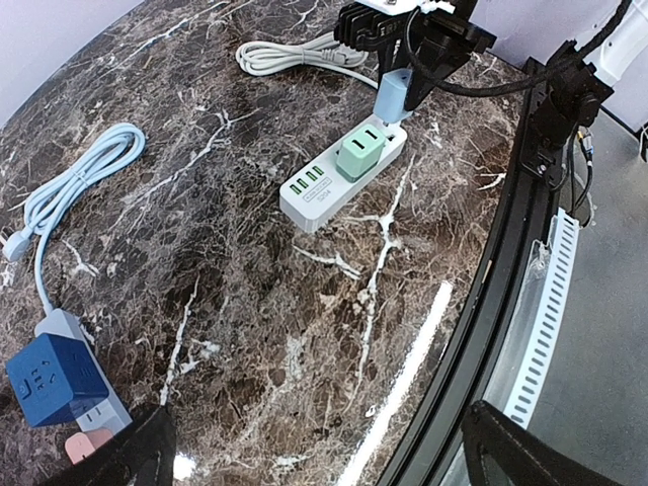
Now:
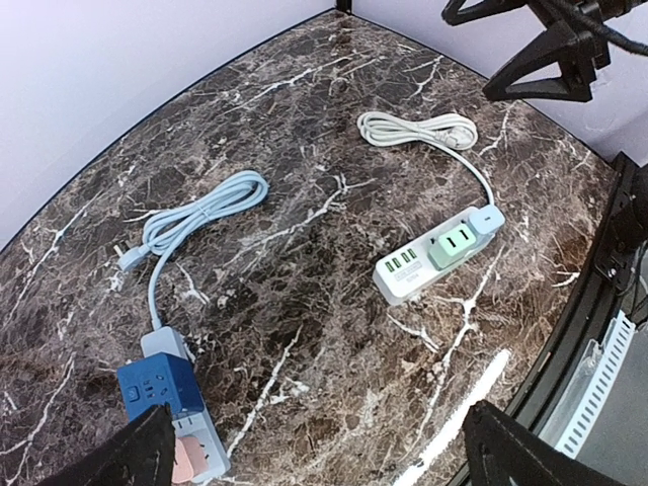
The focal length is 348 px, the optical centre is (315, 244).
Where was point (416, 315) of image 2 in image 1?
[327, 241]
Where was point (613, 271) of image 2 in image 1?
[542, 168]
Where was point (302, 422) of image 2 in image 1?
[221, 388]
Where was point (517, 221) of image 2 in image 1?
[426, 128]
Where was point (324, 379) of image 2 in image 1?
[234, 332]
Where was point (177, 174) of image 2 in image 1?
[56, 148]
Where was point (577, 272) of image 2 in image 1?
[503, 173]
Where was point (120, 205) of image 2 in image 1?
[4, 194]
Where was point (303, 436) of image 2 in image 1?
[226, 405]
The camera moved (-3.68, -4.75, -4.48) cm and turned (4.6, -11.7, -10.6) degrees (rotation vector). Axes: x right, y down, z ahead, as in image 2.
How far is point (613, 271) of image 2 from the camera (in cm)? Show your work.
Match in image 1: (542, 168)
Lens distortion: too large to triangulate
Depth by eye ≈ 36.6 cm
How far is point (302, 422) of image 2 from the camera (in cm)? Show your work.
Match in image 1: (221, 388)
Lens distortion: too large to triangulate
Depth by eye ≈ 33.3 cm
